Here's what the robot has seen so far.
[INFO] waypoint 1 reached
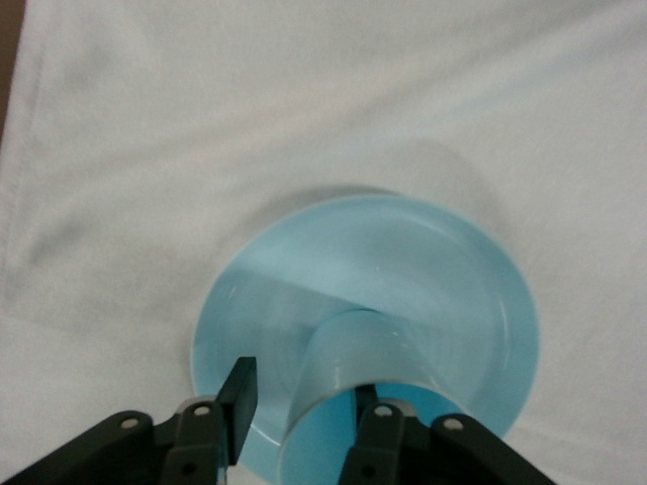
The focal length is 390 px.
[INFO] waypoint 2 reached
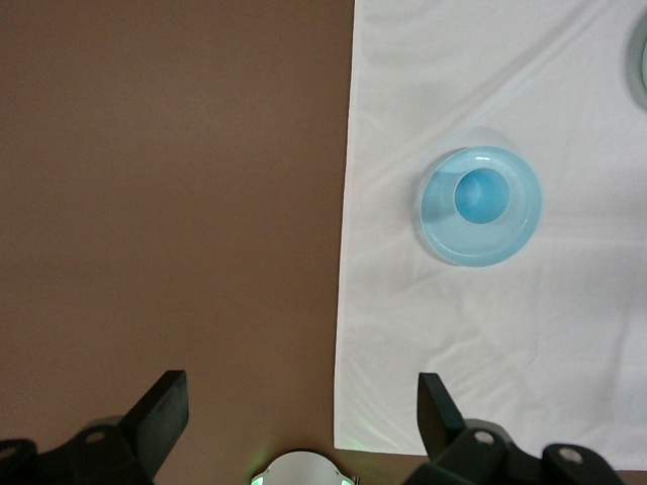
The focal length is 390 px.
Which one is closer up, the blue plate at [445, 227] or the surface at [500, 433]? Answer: The surface at [500, 433]
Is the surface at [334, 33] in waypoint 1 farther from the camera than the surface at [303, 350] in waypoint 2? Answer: No
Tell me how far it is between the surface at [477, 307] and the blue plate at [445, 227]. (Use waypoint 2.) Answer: 147 mm
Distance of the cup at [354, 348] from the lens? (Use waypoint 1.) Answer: 158 mm
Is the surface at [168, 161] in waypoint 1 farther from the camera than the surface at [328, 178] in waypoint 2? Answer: No
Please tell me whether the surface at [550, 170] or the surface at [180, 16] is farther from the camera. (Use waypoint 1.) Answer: The surface at [550, 170]
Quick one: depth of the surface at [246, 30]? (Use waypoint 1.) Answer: 176 mm
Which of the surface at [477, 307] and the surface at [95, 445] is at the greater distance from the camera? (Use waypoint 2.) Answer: The surface at [477, 307]
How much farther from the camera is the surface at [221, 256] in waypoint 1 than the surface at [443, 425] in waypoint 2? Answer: 86 mm
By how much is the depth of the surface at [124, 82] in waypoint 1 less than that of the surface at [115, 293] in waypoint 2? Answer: 453 mm
